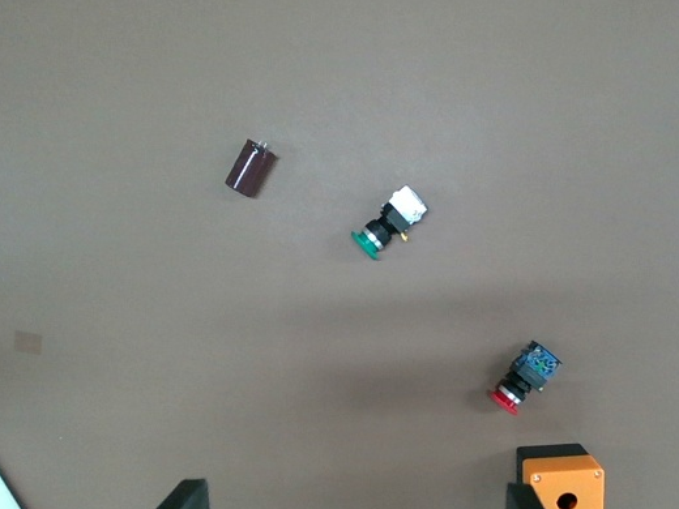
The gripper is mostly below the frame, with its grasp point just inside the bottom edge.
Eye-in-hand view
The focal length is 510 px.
[request] Straight-line distance, gripper fingertips to the green-capped button @ (388, 223)? Give it in cm.
[reply] 38.1 cm
[request] camera image wise should i go up or down to be aiming at the dark cylinder
[reply] up
[request] What's the forward offset of the dark cylinder from the fingertips along the tool axis? Give it in cm.
[reply] 36.3 cm
[request] distance gripper fingertips→the red-capped button @ (525, 379)? Give it in cm.
[reply] 40.4 cm
[request] State the lateral offset of the dark cylinder with respect to the gripper tips. Give it in cm.
[reply] left: 13.1 cm
